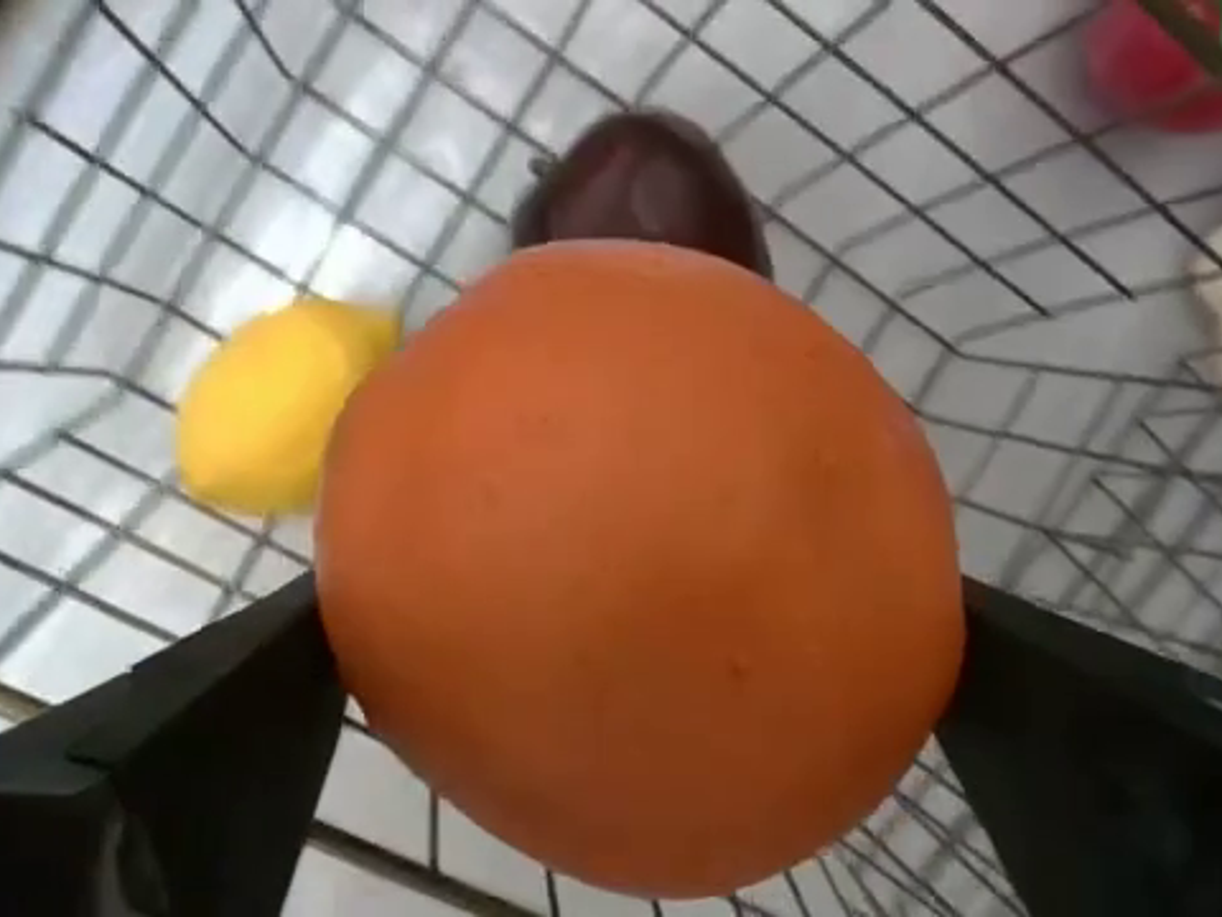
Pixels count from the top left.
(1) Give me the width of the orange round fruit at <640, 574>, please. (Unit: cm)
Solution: 6.4
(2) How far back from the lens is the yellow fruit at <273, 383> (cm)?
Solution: 21.0
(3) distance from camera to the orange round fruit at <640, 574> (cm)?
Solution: 7.1
